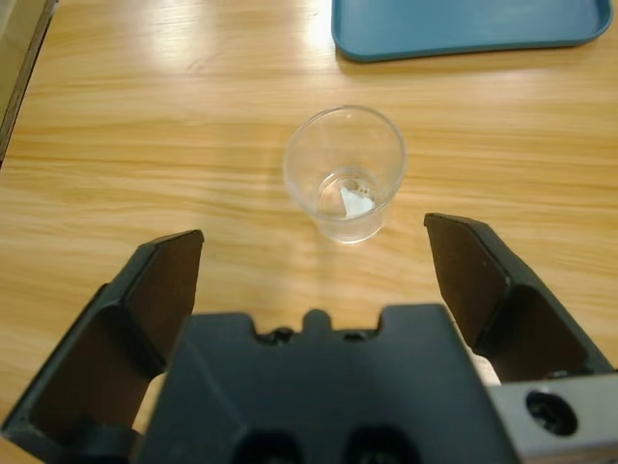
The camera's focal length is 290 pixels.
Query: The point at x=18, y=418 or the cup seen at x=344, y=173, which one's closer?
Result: point at x=18, y=418
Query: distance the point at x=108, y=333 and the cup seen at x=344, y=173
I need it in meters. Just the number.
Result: 0.218
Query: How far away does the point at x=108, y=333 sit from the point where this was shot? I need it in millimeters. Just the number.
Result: 71
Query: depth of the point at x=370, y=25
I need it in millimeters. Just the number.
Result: 270
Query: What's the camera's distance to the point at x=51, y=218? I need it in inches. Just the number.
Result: 12.2
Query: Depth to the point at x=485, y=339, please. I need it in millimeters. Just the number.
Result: 85
